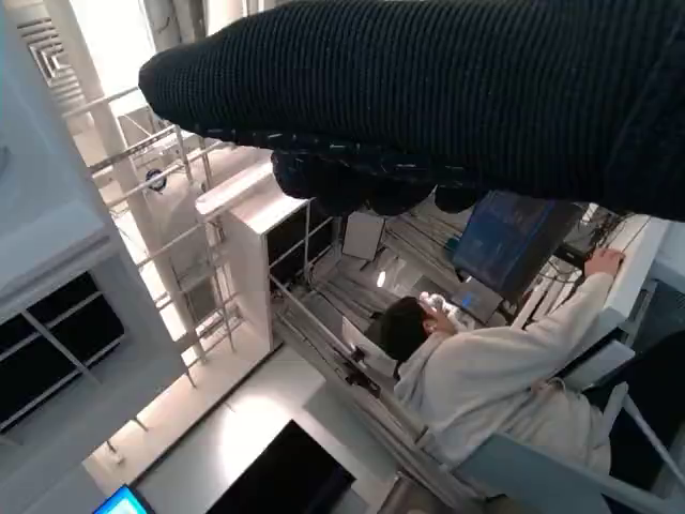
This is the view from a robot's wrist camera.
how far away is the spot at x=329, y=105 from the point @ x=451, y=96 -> about 0.8 in
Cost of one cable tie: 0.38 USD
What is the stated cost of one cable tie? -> One cable tie costs 0.38 USD.
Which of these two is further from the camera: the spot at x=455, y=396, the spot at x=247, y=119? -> the spot at x=455, y=396
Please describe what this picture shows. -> A tilted view of an indoor workspace shows a dark-haired person in a light-coloured top seated near a screen, with white railings to one side and a dark ribbed object across the top of the frame.
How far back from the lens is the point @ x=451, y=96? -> about 2.3 in
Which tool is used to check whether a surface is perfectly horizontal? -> A spirit level
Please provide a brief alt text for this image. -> Tilted view of a person in a bright workspace
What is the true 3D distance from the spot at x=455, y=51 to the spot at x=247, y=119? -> about 1.5 in
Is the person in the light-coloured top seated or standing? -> Seated
